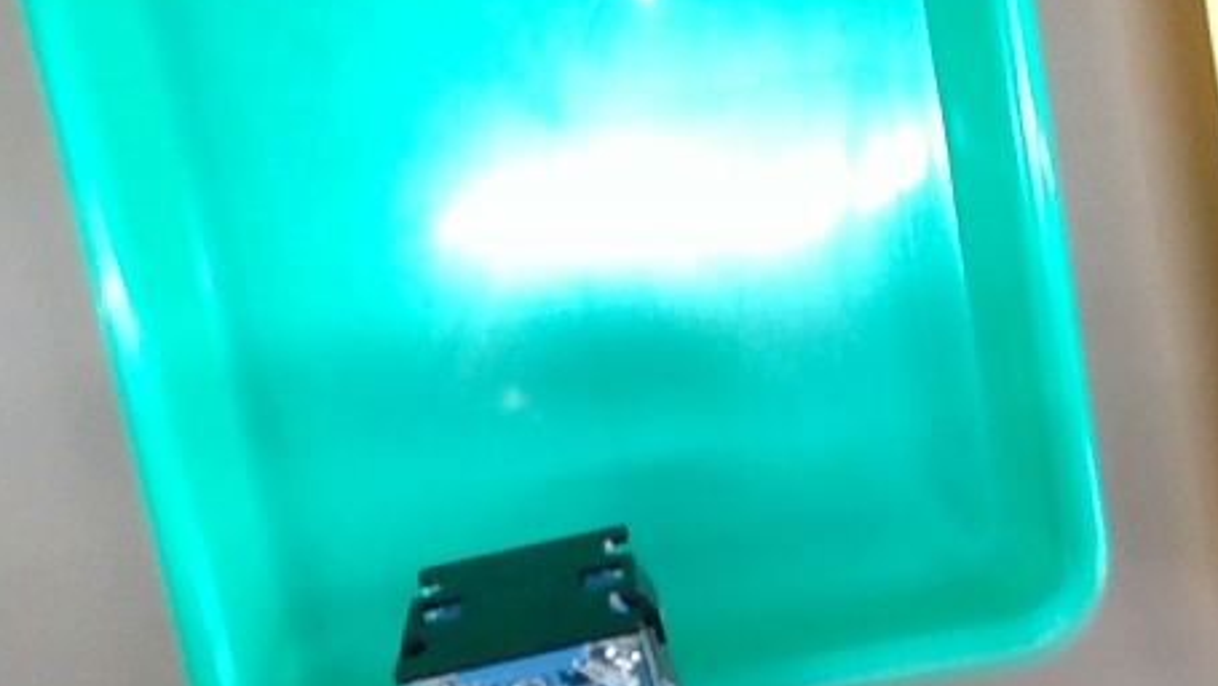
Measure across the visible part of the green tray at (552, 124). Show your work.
True size ≈ 24.8 cm
Edge pixels: (92, 271), (1044, 142)
Size in pixels = sqrt((1044 - 92)^2 + (271 - 142)^2) = 961 px
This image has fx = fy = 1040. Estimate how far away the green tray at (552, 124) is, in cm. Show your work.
Depth = focal length * true size / size in pixels = 1040 * 24.8 / 961 = 26.8 cm
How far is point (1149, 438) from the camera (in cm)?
29.4
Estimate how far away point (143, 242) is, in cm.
27.6
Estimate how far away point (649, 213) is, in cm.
28.8
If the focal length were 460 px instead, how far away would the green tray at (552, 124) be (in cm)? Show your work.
Depth = focal length * true size / size in pixels = 460 * 24.8 / 961 = 11.9 cm
